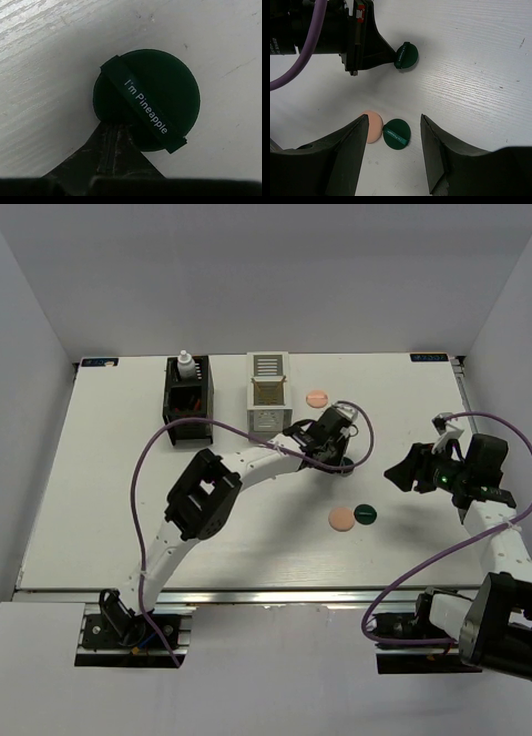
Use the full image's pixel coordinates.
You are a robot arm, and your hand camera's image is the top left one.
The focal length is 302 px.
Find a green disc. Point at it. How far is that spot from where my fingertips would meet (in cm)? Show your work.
Where the fingertips would meet: at (114, 128), depth ~ 14.9 cm
Green disc: at (155, 79), depth ~ 13.6 cm
Forward = object depth - fingertip depth = 13.6 - 14.9 = -1.3 cm
Right of the fingertips ~ 1.9 cm
Down from the fingertips ~ -2.4 cm
Distance = sqrt(forward**2 + right**2 + down**2) = sqrt((-1.3)**2 + 1.9**2 + (-2.4)**2) = 3.3 cm
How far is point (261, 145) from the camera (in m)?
0.17
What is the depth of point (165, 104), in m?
0.14
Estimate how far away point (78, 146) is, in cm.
15.1
